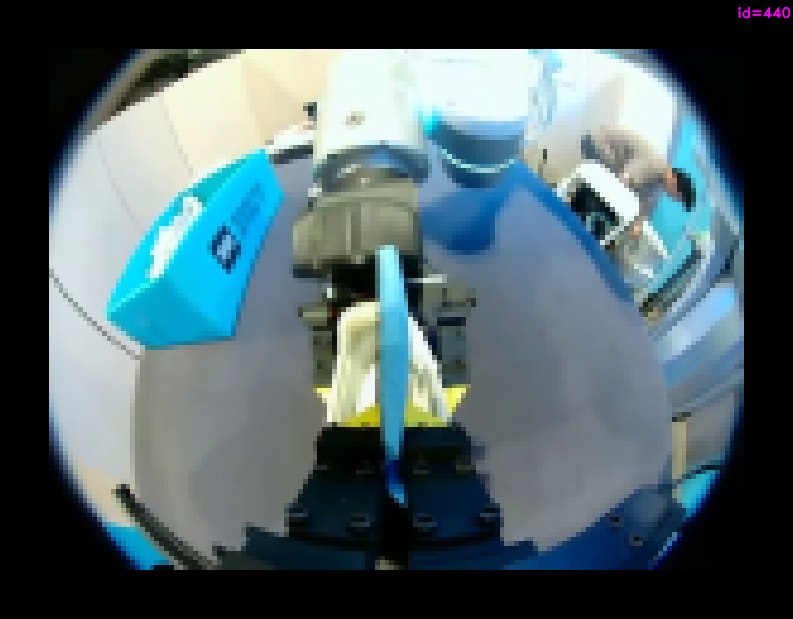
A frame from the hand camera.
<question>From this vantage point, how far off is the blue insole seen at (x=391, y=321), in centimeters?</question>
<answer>around 7.0 centimetres</answer>
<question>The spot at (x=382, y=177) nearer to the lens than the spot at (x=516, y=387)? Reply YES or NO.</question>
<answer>YES</answer>
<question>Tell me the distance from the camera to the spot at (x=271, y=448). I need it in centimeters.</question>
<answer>around 18.5 centimetres</answer>
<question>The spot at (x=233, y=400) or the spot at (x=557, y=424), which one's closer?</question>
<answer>the spot at (x=557, y=424)</answer>
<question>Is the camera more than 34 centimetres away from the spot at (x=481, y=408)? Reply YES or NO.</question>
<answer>NO</answer>
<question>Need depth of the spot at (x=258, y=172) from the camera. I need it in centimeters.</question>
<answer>around 31.9 centimetres</answer>
